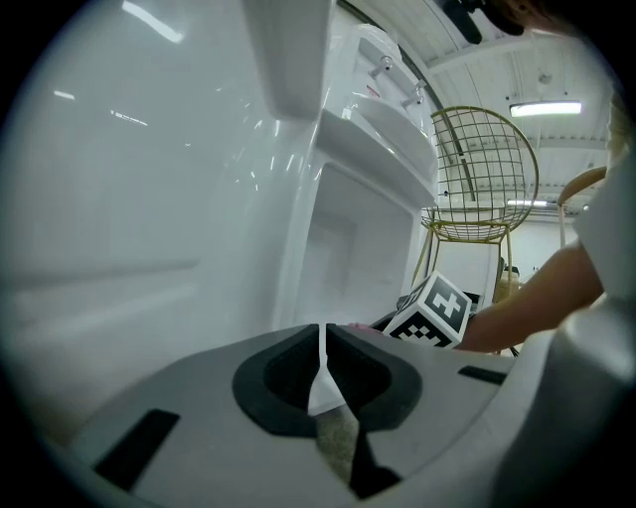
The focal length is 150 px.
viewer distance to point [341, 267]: 40.0 centimetres
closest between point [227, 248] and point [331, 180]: point [227, 248]
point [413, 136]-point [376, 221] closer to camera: point [413, 136]
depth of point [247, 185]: 9.3 centimetres
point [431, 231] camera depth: 46.1 centimetres
